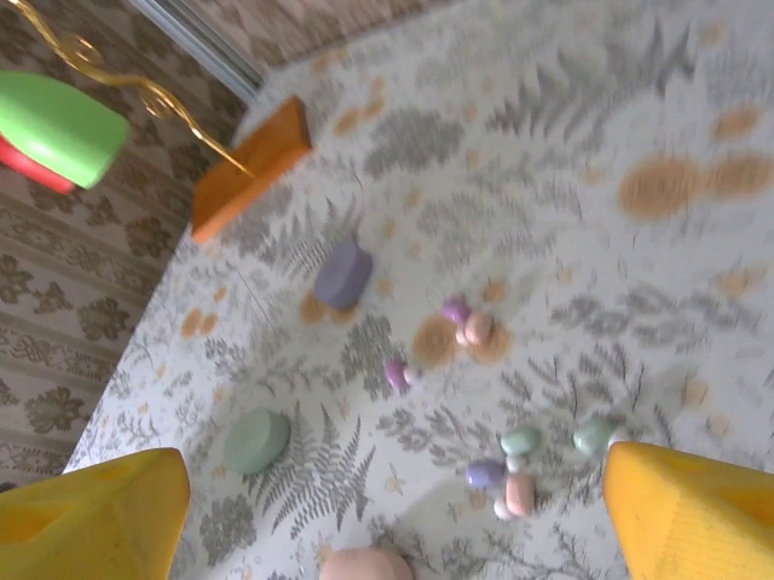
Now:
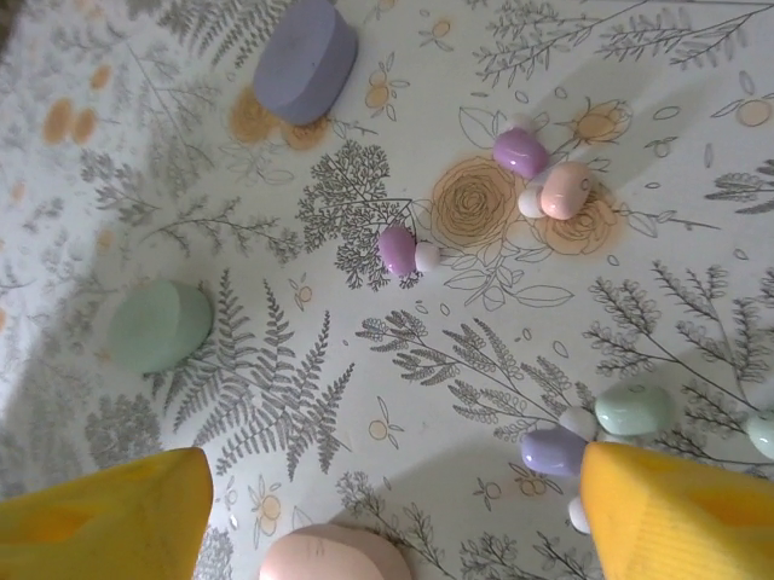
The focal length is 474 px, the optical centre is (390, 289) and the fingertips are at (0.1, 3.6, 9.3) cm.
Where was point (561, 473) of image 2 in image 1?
[489, 485]
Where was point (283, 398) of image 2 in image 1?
[333, 477]
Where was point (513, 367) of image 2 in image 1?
[463, 431]
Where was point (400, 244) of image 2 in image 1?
[398, 370]
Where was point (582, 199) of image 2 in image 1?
[487, 331]
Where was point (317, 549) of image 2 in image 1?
[352, 555]
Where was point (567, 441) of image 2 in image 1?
[489, 465]
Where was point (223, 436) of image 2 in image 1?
[295, 511]
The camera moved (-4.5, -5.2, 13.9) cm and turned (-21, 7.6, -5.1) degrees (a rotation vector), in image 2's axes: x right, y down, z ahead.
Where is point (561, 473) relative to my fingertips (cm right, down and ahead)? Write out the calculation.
In image 1: (489, 485)
Lens distortion: small
Without the rotation = (489, 485) rotated by (21, -7.6, 5.1) degrees = (410, 304)
Disparity in y = 304 - 473 = -169 px
Pixels from centre = 304 - 289 = 15 px
Depth = (focal length × move down - pixels from centre × move ahead) / disparity = (474 × (-5.2) - 15 × 13.9) / (-169) = (-2464.8 - 208.5) / (-169) = -2673.3 / (-169) = 15.8 cm
Right of the camera = (x - centre x) × depth / focal length = (561 - 390) × 15.8 / 474 = 5.7 cm
Down from the camera = (y - centre y) × depth / focal length = (473 - 289) × 15.8 / 474 = 6.1 cm
From the fingertips = (right, down, depth) - fingertips = (5.7, 6.1, 15.8) - (0.1, 3.6, 9.3) = (5.6, 2.5, 6.5) cm
Between the fingers? no
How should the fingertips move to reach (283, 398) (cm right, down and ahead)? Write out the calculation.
In image 1: (333, 477)
Lens distortion: small
Without the rotation = (333, 477) rotated by (21, -7.6, 5.1) degrees = (265, 288)
Disparity in y = 288 - 398 = -110 px
Pixels from centre = 288 - 289 = -1 px
Depth = (focal length × move down - pixels from centre × move ahead) / disparity = (474 × (-5.2) - (-1) × 13.9) / (-110) = (-2464.8 - (-13.9)) / (-110) = -2450.9 / (-110) = 22.3 cm
Right of the camera = (x - centre x) × depth / focal length = (283 - 390) × 22.3 / 474 = -5.0 cm
Down from the camera = (y - centre y) × depth / focal length = (398 - 289) × 22.3 / 474 = 5.1 cm
From the fingertips = (right, down, depth) - fingertips = (-5.0, 5.1, 22.3) - (0.1, 3.6, 9.3) = (-5.1, 1.5, 13.0) cm
Between the fingers? no
